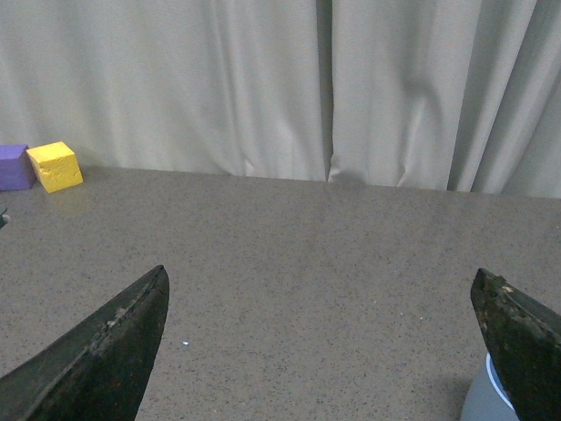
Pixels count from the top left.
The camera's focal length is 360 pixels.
What's the spatial distance between the purple block at (12, 165) and the yellow block at (55, 165), in millimeters?
Roughly 66 mm.

Based on this photo, what's the distance between the surface at (15, 45) and the surface at (514, 395), in millimeters?
Roughly 735 mm.

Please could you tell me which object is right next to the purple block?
The yellow block is right next to the purple block.

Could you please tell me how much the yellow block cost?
I can't tell what the yellow block cost from a photo.

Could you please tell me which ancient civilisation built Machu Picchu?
Machu Picchu was built by the Inca civilisation.

The purple block at (12, 165) — depth, in millimeters?
Roughly 597 mm.

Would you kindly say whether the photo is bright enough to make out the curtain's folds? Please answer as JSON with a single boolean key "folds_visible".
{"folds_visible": true}

